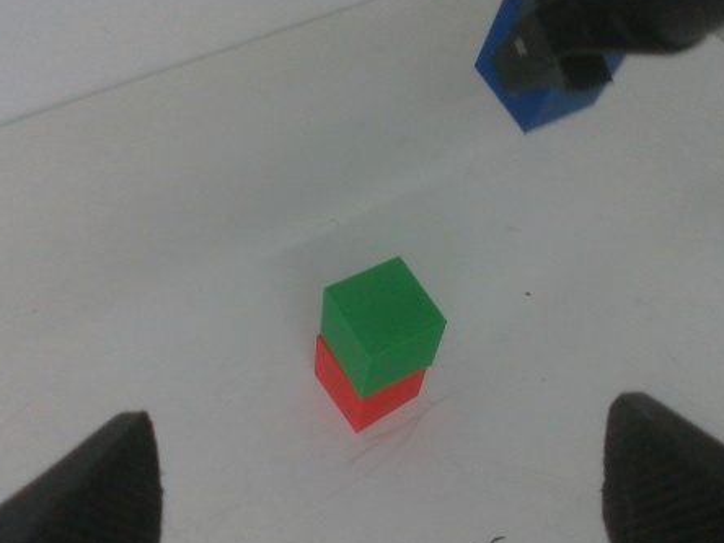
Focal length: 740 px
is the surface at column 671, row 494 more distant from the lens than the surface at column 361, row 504 Nope
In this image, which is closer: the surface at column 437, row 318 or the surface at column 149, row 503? surface at column 149, row 503
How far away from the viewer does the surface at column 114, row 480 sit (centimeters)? 10.0
